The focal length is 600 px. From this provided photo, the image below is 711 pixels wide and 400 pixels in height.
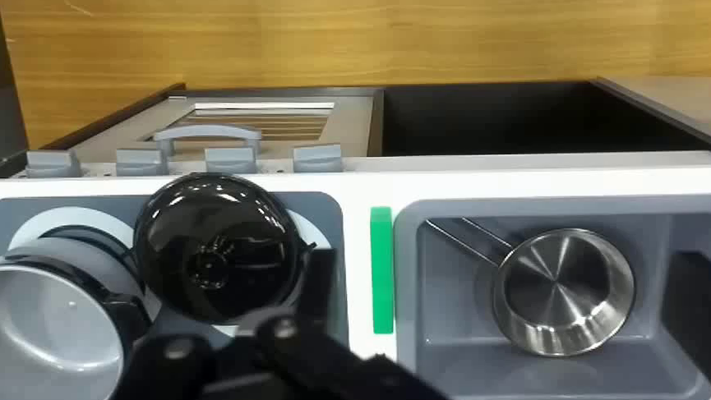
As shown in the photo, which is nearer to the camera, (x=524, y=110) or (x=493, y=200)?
(x=493, y=200)

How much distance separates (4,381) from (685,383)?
0.528 meters

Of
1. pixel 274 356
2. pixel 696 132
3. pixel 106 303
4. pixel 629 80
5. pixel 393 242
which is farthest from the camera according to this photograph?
pixel 629 80

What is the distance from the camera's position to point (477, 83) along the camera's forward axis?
85.4 centimetres

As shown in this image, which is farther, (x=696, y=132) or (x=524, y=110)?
(x=524, y=110)

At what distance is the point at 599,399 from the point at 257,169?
329mm

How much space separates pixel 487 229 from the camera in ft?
1.634

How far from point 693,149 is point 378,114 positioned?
34.3 centimetres

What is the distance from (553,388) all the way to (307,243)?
9.46 inches

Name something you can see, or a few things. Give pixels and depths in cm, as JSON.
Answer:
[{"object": "green block", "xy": [382, 270], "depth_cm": 44.9}, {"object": "black lid", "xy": [220, 249], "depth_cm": 44.1}, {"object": "open grey pot", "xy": [35, 347], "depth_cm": 48.9}, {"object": "steel pan", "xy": [565, 293], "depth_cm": 52.0}]

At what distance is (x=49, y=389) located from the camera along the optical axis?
0.466 m

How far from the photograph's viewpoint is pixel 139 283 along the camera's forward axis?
0.464 meters

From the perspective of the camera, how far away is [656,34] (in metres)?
0.876

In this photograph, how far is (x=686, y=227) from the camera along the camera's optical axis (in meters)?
0.471

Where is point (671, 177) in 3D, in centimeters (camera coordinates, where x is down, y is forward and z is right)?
(-1.6, 41.1, 22.3)

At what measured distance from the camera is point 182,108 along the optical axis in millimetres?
792

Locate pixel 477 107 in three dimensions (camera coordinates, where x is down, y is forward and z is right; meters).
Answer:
(-0.133, 0.855, 0.176)

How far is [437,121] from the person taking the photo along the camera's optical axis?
0.866 meters
